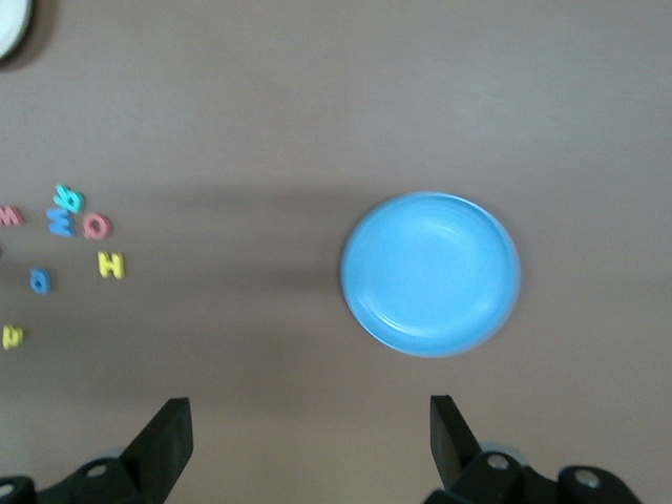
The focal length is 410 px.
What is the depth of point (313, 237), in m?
0.504
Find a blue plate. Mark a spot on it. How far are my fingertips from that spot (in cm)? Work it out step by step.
Where the fingertips would meet: at (311, 401), depth ≈ 16.4 cm
Blue plate: at (431, 267), depth ≈ 48.6 cm
Ahead = object depth − fingertip depth = 48.6 − 16.4 = 32.2 cm
Right of the fingertips ≈ 12.2 cm
Down from the fingertips ≈ -4.4 cm
Total distance = √(ahead² + right² + down²) = √(32.2² + 12.2² + (-4.4)²) = 34.7 cm
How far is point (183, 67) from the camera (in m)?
0.477
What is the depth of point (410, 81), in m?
0.445
